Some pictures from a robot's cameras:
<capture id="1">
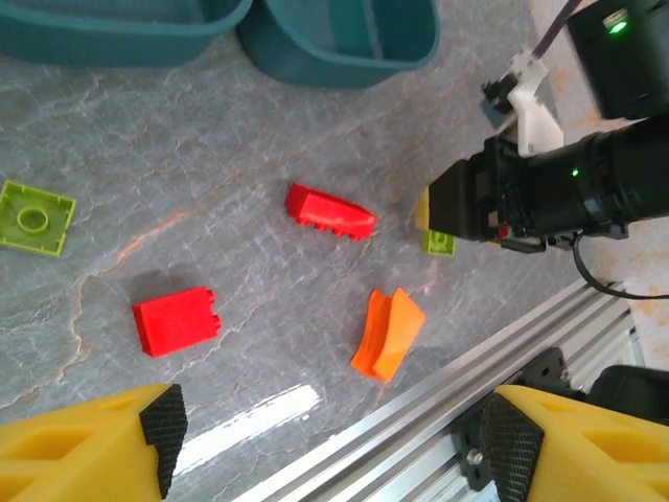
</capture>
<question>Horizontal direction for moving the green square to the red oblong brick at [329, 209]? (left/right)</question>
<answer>Right.</answer>
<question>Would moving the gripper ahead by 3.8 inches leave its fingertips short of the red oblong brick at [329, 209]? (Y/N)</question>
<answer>Y.</answer>
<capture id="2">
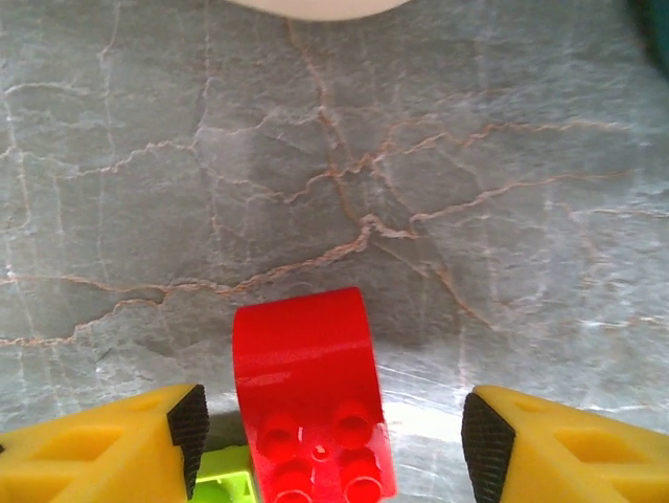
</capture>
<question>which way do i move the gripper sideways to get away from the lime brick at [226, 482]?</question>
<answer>Right.</answer>
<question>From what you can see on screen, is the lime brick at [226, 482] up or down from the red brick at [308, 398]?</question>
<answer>Down.</answer>
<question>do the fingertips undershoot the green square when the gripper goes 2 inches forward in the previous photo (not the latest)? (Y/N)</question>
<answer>Y.</answer>
